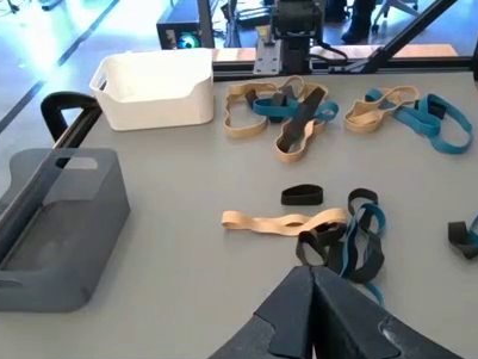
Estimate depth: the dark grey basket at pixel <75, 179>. about 509mm
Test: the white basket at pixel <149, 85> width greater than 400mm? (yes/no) no
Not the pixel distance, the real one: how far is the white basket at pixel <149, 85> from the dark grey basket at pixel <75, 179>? about 310mm
